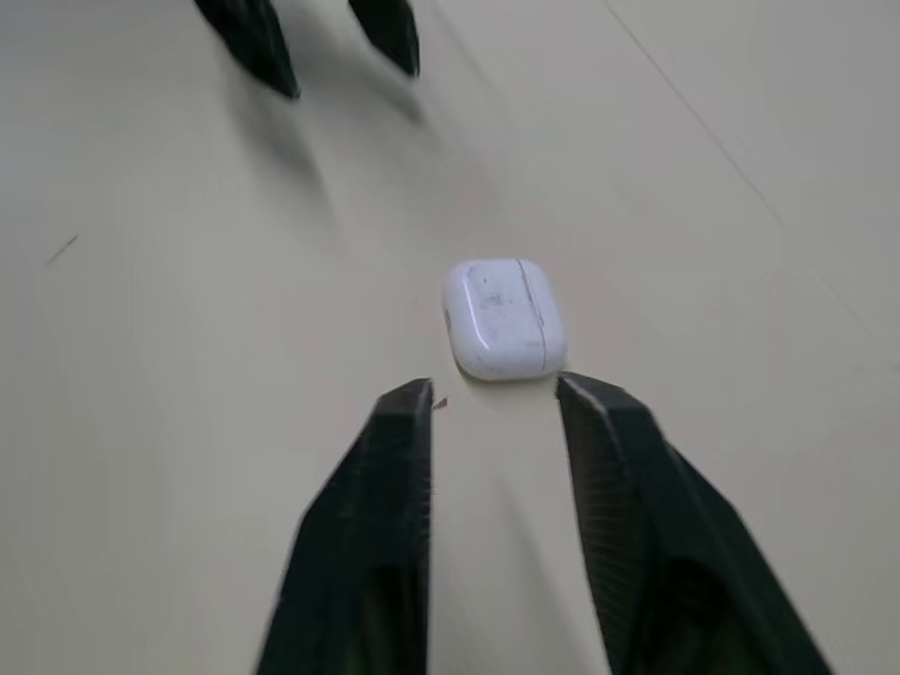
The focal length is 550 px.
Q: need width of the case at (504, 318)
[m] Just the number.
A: 0.042
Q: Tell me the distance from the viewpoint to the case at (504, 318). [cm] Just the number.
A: 19.7
